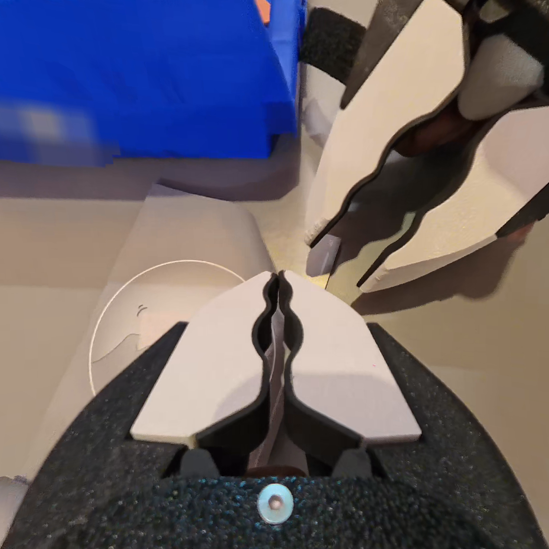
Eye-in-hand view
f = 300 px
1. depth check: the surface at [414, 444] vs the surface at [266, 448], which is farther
The surface at [266, 448] is the farther one.
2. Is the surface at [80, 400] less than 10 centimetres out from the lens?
No
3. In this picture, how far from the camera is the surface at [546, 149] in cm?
The depth is 10.1 centimetres.
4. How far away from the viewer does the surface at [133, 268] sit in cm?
Looks like 18.8 centimetres.
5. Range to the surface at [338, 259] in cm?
That's 18.0 centimetres.
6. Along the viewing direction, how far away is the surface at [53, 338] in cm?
Approximately 18.1 centimetres.
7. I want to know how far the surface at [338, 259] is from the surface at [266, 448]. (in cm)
11.3 centimetres or so.
